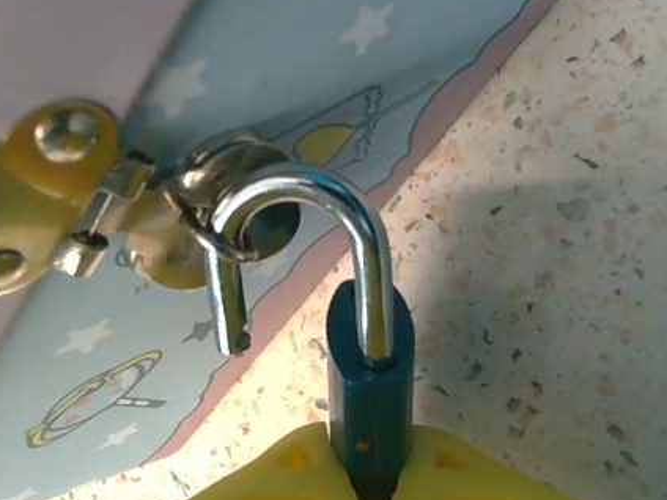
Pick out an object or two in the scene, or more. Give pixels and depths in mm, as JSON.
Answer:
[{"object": "hasp", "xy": [38, 194], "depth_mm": 58}, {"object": "padlock", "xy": [372, 367], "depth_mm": 74}]

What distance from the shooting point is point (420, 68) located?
82 mm

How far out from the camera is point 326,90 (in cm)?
7.3

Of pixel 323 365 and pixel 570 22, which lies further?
pixel 323 365

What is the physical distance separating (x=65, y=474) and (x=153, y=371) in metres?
0.029

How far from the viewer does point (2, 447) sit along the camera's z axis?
8.9 centimetres

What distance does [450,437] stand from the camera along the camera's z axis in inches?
3.39

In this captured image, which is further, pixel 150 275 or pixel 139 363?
pixel 139 363

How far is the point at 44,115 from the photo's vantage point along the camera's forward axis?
0.171 ft

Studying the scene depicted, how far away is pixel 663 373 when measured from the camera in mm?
83

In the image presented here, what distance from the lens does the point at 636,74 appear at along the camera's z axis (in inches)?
3.32

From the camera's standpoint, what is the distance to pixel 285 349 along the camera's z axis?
0.122 meters

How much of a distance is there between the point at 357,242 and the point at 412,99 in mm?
28

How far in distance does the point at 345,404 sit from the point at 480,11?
0.177 ft

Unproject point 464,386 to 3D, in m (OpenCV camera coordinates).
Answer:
(0.022, 0.022, 0.100)

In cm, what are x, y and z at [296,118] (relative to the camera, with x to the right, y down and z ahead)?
(-0.4, -1.6, 7.4)

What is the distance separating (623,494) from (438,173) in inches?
2.21
